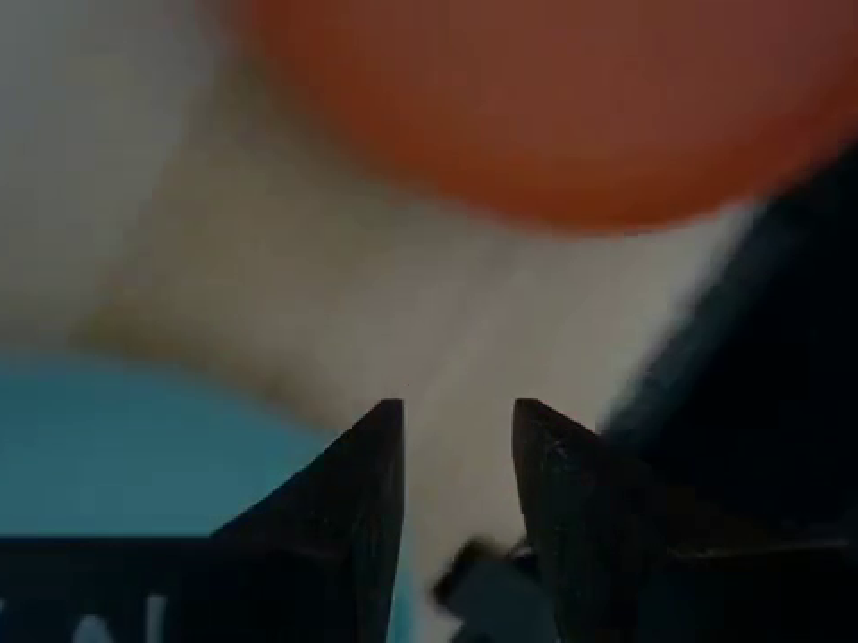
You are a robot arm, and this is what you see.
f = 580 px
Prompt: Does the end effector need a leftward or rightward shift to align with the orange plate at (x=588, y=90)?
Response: It's right for the orange plate at (x=588, y=90).

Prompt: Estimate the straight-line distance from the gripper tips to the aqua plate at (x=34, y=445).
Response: About 10.3 centimeters straight-line.

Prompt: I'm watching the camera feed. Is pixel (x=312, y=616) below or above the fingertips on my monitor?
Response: In the photo, pixel (x=312, y=616) is below the fingertips.

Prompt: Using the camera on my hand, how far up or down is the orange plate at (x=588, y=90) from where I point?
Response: That's 6.2 centimeters up, gripper frame.

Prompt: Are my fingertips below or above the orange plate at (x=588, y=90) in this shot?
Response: The fingertips appear below the orange plate at (x=588, y=90) in the shot.

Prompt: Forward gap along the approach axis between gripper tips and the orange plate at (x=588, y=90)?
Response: Looks like 5.6 centimeters.

